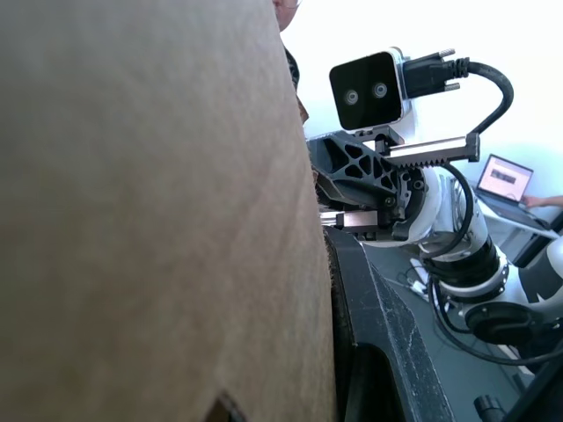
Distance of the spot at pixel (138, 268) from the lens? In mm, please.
38 mm

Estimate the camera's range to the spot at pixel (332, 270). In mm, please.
71 mm

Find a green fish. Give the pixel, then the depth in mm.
green fish not visible

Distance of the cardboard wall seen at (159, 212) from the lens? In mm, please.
40 mm

